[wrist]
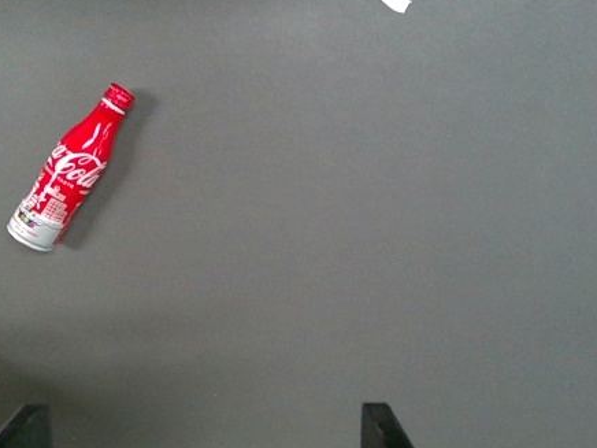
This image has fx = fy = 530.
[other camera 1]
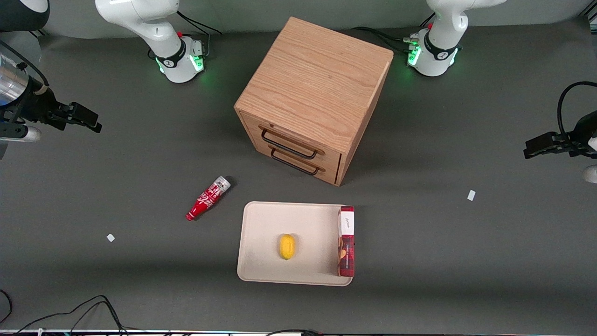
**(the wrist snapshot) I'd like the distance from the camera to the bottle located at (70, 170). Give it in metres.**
Relative to the camera, the bottle located at (70, 170) sits at a depth of 0.521 m.

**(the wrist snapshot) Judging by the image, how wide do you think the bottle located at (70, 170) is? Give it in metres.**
The width of the bottle located at (70, 170) is 0.053 m.

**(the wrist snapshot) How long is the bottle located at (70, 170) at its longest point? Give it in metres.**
The span of the bottle located at (70, 170) along its longest direction is 0.189 m.

